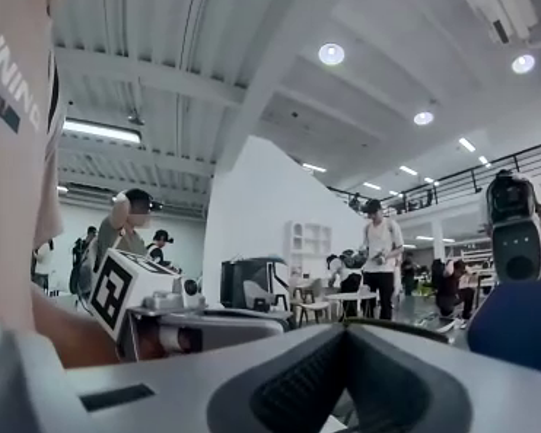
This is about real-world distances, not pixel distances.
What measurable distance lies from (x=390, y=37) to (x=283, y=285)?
16.975 ft

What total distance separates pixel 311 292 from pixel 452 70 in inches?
232.56

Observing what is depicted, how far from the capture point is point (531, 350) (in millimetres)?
302

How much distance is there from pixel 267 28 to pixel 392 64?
4.253 meters

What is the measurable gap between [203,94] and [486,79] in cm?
626.2

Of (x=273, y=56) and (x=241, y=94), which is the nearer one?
(x=273, y=56)

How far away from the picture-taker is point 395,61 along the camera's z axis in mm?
3852

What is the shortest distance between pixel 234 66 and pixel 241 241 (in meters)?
2.360

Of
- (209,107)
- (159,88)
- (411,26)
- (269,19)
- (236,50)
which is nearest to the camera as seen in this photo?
(269,19)

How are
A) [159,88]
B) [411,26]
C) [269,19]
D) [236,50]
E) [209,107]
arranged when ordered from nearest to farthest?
1. [269,19]
2. [236,50]
3. [159,88]
4. [209,107]
5. [411,26]

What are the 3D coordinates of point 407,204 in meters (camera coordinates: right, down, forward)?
(4.113, -0.370, 5.792)

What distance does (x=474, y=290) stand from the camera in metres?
2.205

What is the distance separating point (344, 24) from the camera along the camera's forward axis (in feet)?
11.165

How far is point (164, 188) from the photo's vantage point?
16.595 ft

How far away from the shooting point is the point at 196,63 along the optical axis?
73.18 inches

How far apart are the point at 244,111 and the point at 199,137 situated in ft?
4.016

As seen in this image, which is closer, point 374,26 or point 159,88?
point 159,88

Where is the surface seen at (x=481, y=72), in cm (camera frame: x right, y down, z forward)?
(467.1, -363.9, 302.7)

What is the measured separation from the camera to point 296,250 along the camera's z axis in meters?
3.987

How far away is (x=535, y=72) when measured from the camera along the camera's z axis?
2016 mm

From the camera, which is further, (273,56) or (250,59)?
(250,59)

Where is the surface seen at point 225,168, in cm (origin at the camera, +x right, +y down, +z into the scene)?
(-67.1, -69.0, 331.4)

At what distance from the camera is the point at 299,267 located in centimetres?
393.3
